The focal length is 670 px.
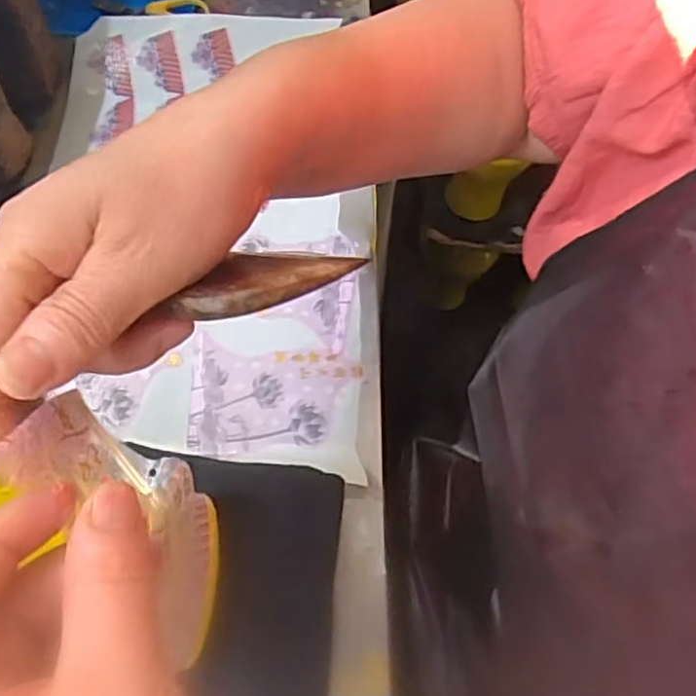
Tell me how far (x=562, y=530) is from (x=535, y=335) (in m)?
0.07

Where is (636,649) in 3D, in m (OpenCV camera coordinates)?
(0.084, 0.087, 0.234)

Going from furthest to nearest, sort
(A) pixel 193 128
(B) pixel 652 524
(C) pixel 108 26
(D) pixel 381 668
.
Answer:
(C) pixel 108 26, (D) pixel 381 668, (B) pixel 652 524, (A) pixel 193 128

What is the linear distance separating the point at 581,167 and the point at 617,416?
4.98 inches

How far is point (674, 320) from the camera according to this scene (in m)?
0.23

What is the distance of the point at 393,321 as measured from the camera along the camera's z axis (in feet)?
3.40

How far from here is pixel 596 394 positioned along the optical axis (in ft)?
0.84

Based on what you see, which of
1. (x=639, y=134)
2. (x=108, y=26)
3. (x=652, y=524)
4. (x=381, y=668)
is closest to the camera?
(x=652, y=524)

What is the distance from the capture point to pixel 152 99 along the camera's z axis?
52.1 centimetres

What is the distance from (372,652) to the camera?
14.97 inches

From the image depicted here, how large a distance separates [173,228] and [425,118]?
0.14 m

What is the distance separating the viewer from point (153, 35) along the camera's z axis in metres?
0.53

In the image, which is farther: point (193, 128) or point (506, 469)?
point (506, 469)

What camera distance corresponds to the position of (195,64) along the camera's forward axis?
0.54 meters

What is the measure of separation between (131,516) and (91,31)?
19.75 inches

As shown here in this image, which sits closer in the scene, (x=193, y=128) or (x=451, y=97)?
(x=193, y=128)

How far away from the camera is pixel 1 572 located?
0.580 ft

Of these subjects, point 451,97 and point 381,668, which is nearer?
point 451,97

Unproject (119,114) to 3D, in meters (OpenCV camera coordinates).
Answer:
(-0.191, -0.195, 0.515)

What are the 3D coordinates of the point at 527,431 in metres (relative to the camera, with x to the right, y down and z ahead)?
(0.068, 0.030, 0.289)

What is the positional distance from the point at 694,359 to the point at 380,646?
0.765ft

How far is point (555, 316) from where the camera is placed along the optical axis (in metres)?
0.28
